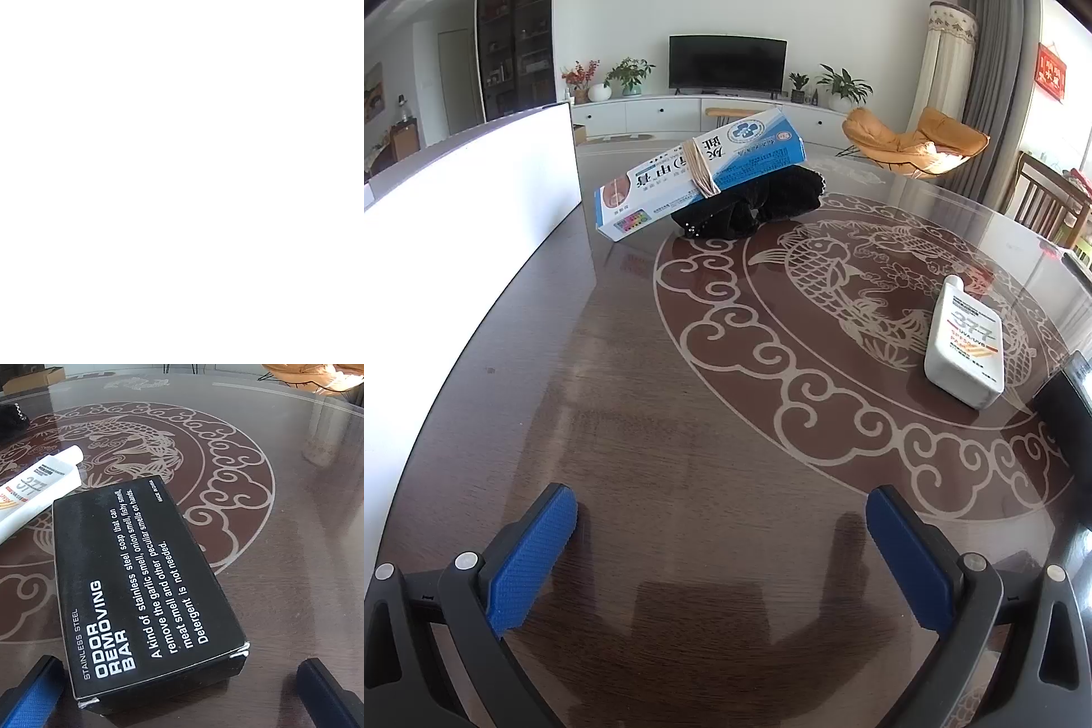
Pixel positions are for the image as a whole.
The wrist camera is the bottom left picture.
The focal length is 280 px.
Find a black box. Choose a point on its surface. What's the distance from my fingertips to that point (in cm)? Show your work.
Where the fingertips would meet: pixel (180, 656), depth ≈ 12.9 cm
Black box: pixel (141, 595), depth ≈ 10.1 cm
Forward = object depth - fingertip depth = 10.1 - 12.9 = -2.8 cm
Right of the fingertips ≈ -1.4 cm
Down from the fingertips ≈ -3.1 cm
Straight-line distance = √(forward² + right² + down²) = √((-2.8)² + (-1.4)² + (-3.1)²) = 4.4 cm
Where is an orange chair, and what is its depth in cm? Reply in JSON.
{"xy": [323, 365], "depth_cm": 112.9}
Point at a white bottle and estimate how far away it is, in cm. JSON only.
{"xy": [23, 494], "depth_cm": 17.0}
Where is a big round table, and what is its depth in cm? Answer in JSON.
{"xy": [332, 549], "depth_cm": 16.3}
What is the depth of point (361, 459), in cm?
24.9
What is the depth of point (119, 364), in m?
2.09
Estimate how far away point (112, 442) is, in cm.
24.2
